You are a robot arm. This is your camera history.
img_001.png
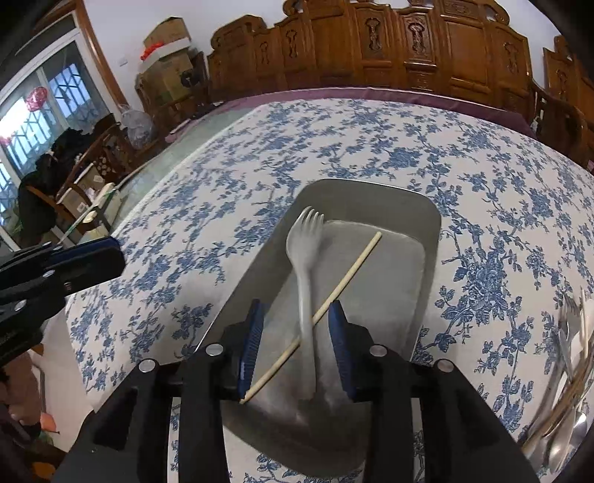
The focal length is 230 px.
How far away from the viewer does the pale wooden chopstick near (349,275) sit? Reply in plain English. It's about 19.7 centimeters away.
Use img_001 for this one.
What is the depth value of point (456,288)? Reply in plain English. Estimated at 16.2 centimeters.
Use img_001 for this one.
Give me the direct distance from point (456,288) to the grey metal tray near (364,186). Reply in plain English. Straight line: 12.3 centimeters.
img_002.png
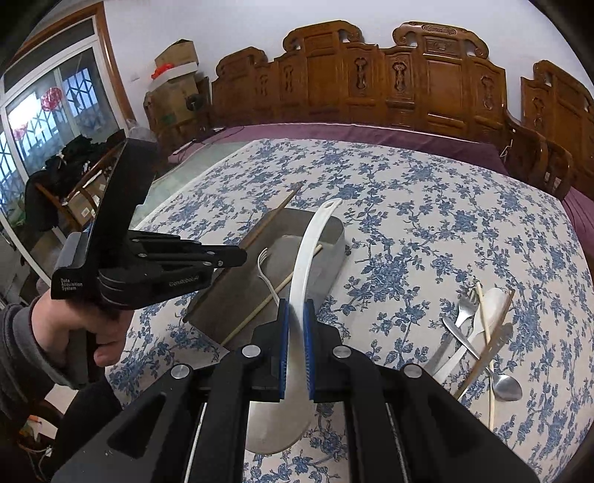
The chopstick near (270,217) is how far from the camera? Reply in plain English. Around 33.5 centimeters.
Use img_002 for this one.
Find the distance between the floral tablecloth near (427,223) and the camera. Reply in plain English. About 33.2 centimeters from the camera.
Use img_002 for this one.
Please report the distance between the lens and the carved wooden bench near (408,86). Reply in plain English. Roughly 84.7 centimeters from the viewpoint.
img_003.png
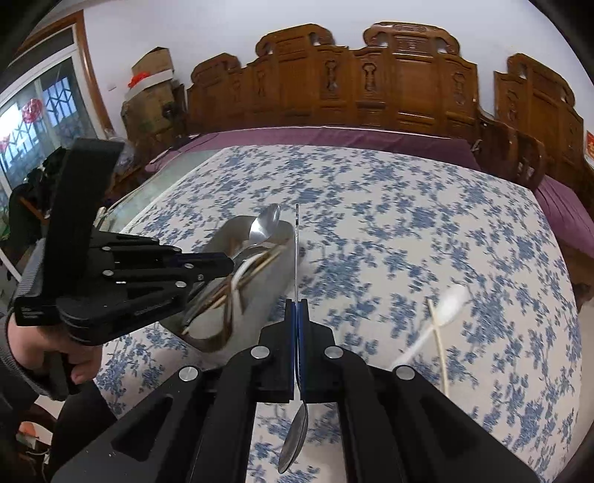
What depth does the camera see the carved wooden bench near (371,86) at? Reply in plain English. It's about 93.6 centimeters away.
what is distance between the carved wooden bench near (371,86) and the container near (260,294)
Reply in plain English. Somewhere around 123.1 centimeters.
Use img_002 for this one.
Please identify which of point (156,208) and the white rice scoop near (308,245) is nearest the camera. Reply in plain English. The white rice scoop near (308,245), by the look of it.
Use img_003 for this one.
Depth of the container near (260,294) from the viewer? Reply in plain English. Somewhere near 25.6 centimeters.
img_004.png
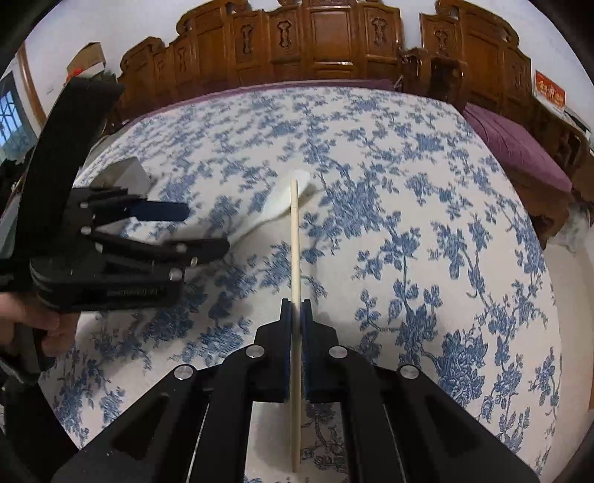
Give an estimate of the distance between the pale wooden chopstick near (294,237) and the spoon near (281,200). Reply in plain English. Around 9.2 centimeters, point to point.
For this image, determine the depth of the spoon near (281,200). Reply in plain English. The camera is 22.7 centimeters from the spoon near (281,200).
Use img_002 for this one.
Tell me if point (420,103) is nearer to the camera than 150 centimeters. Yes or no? yes
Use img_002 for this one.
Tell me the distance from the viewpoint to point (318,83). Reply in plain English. Estimated at 110.4 centimeters.
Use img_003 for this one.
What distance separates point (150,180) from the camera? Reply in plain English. 78.4 centimeters.
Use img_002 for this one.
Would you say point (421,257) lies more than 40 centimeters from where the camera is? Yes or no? no
